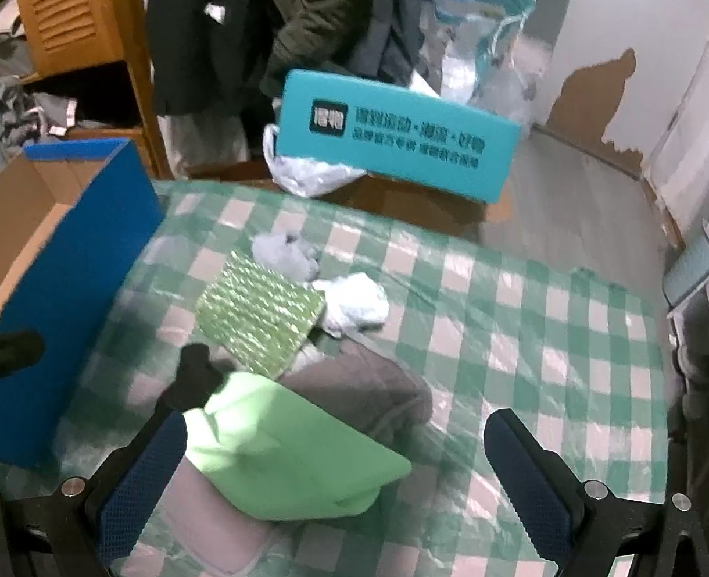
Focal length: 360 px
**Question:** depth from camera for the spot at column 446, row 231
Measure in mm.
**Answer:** 625mm

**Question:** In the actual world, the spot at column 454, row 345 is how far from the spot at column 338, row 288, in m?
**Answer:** 0.124m

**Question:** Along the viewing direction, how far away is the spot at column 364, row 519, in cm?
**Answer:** 23.0cm

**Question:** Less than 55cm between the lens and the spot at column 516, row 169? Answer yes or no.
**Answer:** No

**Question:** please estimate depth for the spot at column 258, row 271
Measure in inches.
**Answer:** 10.7in

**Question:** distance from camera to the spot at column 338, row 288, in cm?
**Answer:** 28.5cm

